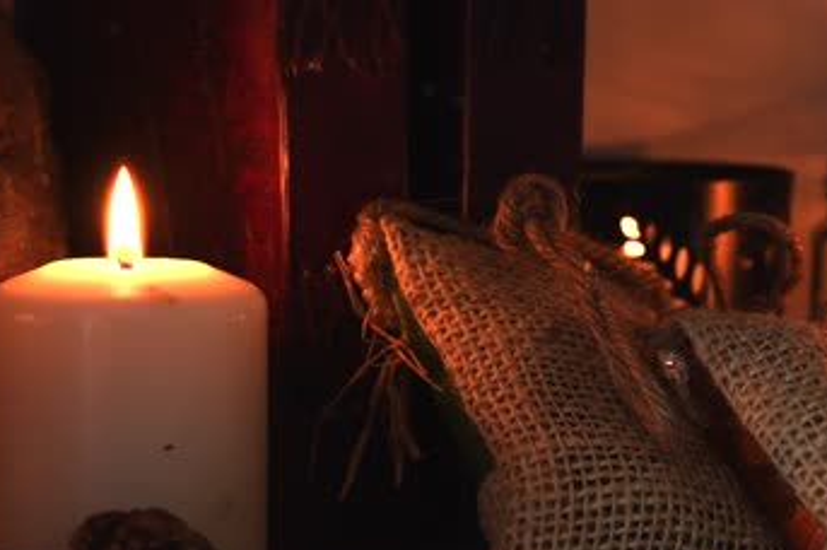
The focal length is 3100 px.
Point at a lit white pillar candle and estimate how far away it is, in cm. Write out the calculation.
Position in the image: (126, 396)
Edge pixels: (121, 507), (126, 174)
Size in pixels = sqrt((126 - 121)^2 + (507 - 174)^2) = 333 px
Physical size: about 8.3 cm
Distance = focal length * physical size / size in pixels = 3100 * 8.3 / 333 = 77.3 cm
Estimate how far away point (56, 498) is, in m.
0.772
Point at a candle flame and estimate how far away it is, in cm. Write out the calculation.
Position in the image: (124, 220)
Edge pixels: (124, 167), (126, 268)
Size in pixels = sqrt((126 - 124)^2 + (268 - 167)^2) = 101 px
Physical size: about 2.6 cm
Distance = focal length * physical size / size in pixels = 3100 * 2.6 / 101 = 79.8 cm
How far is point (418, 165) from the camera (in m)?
0.865
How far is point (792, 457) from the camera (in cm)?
76.2
